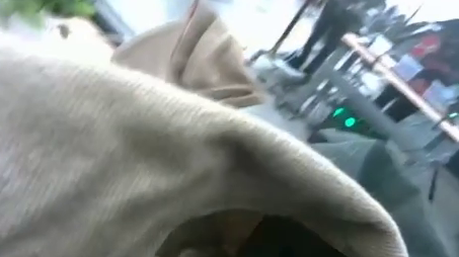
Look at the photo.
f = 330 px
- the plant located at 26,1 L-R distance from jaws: 266mm left
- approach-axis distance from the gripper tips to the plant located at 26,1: 324mm
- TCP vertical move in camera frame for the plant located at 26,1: Up
